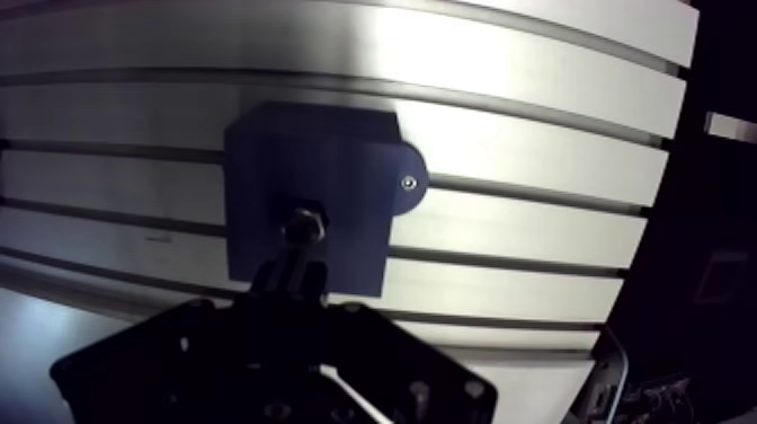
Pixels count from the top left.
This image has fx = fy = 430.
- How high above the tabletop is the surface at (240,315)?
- about 14.0 centimetres
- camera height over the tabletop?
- about 23.8 centimetres
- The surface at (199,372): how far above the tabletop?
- about 16.6 centimetres
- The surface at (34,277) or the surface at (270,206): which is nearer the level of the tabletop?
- the surface at (34,277)
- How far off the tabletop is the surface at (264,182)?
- about 7.0 centimetres
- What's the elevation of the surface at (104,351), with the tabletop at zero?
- about 16.2 centimetres
